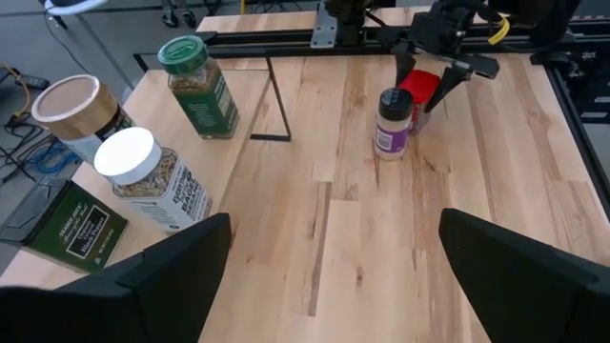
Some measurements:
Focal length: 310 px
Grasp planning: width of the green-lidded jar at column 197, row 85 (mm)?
52
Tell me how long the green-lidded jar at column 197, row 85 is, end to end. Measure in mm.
110
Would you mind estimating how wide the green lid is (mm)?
43
